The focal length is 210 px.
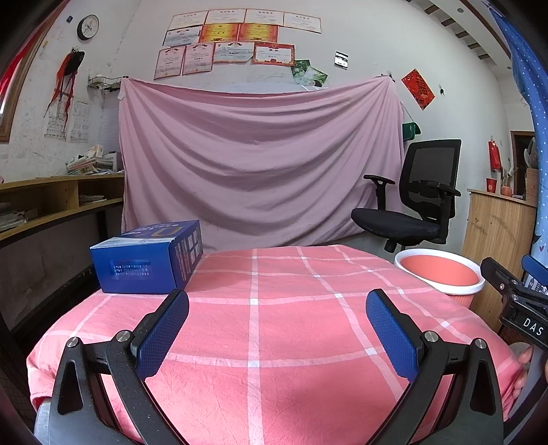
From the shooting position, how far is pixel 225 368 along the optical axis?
5.52 inches

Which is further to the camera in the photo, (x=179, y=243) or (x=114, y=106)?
(x=114, y=106)

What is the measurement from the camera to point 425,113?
4.062 ft

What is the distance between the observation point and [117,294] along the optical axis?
23.2cm

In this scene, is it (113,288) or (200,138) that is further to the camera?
(200,138)

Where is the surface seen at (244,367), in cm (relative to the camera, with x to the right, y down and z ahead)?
(-2.5, 11.1, 14.4)

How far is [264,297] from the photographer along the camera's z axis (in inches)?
10.11

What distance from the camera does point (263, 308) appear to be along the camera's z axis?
0.23m

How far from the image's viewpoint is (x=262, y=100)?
3.441ft

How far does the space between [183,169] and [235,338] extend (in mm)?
1085

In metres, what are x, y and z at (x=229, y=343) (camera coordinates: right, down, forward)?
(-0.042, 0.105, 0.174)

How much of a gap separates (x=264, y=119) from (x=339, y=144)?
47.7 cm

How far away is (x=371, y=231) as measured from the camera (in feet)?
3.03

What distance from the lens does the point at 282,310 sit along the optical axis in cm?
23.1

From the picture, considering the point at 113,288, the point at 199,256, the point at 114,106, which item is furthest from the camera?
the point at 114,106

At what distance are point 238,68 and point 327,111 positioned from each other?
24.72 inches

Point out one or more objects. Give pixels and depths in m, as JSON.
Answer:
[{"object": "black office chair", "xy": [411, 208], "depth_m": 1.126}, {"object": "blue box", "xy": [148, 257], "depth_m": 0.233}, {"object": "pink checked tablecloth", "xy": [291, 328], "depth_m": 0.199}]

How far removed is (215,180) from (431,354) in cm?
117.1
